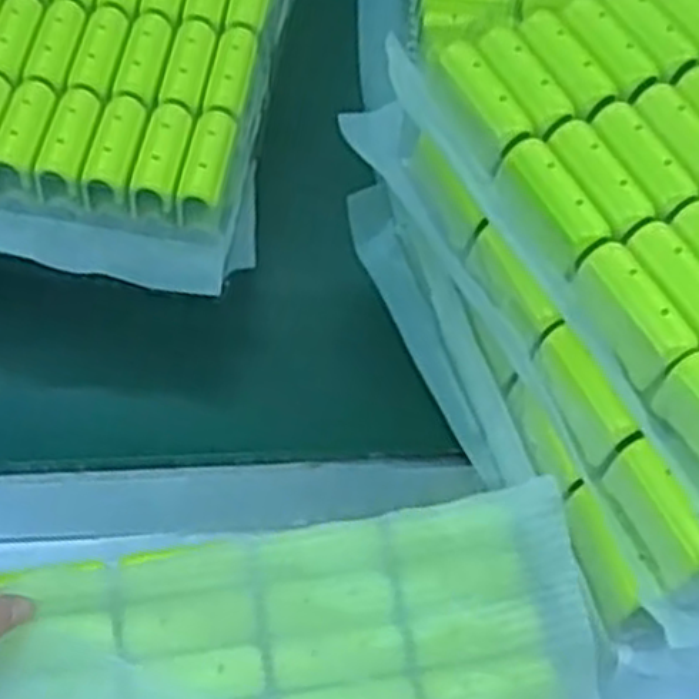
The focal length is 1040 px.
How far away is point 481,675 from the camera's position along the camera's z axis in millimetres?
570

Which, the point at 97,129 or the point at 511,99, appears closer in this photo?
the point at 511,99

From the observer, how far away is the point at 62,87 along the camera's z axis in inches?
28.90

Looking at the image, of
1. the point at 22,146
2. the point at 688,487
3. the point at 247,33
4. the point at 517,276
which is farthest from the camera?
the point at 247,33

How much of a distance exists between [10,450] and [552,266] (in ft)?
1.488

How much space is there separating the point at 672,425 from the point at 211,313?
0.384 m

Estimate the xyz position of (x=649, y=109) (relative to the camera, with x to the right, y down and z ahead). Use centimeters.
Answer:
(18.1, -14.5, 64.5)

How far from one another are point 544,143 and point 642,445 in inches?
7.28

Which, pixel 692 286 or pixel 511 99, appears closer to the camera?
pixel 692 286

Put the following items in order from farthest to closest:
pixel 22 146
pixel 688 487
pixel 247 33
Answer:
pixel 247 33
pixel 22 146
pixel 688 487

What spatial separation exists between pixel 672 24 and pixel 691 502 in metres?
0.312

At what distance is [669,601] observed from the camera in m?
0.559

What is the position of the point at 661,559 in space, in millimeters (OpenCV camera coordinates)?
(169, 115, 566)

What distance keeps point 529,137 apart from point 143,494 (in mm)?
348

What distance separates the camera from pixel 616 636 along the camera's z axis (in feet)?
1.922

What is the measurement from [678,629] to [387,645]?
0.514ft

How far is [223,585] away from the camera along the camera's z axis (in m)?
0.598

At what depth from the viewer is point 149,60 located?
0.754m

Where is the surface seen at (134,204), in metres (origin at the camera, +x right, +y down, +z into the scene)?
(-0.145, -0.097, 0.704)

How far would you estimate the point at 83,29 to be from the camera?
762 mm

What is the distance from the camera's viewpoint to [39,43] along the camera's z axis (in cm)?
75.0

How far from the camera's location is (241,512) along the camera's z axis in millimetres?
719

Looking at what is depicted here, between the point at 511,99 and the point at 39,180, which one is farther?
the point at 39,180
